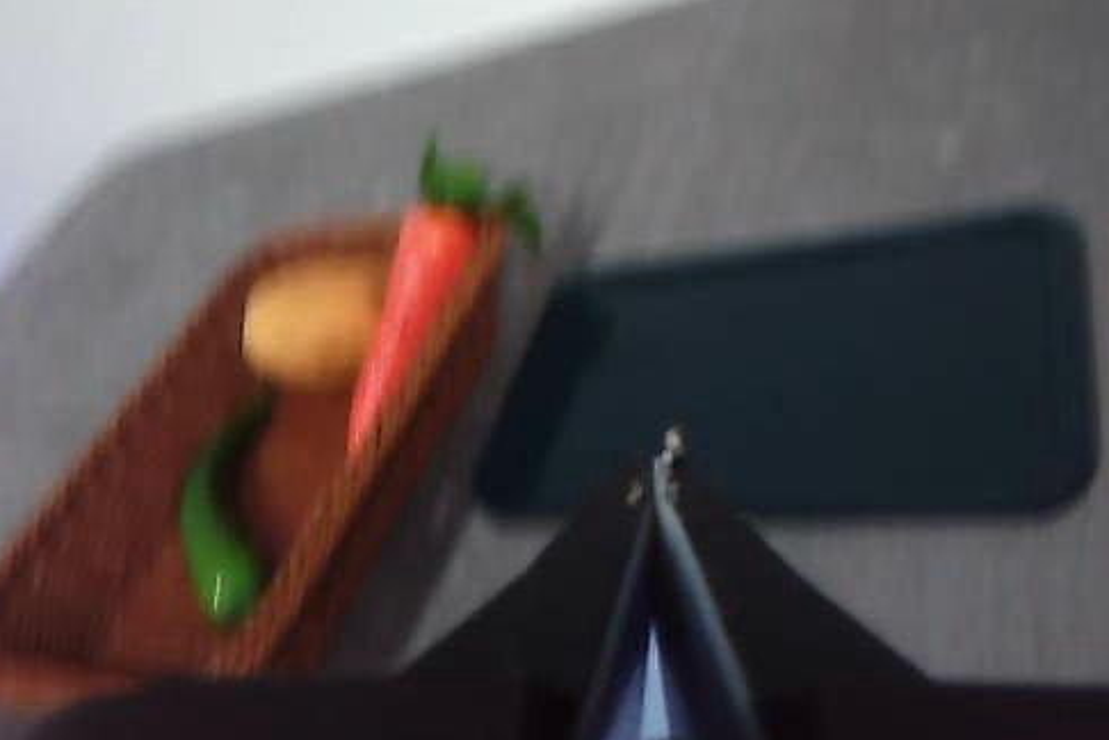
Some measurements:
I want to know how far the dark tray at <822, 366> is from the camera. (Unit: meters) 0.448 meters.
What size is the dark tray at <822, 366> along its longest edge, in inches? 10.7 inches.
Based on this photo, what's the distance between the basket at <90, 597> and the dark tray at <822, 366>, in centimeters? 36.7 centimeters.
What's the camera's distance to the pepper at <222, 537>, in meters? 0.483 meters.
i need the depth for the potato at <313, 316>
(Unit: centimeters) 52.2 centimeters.
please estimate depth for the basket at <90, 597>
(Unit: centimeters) 49.7 centimeters.
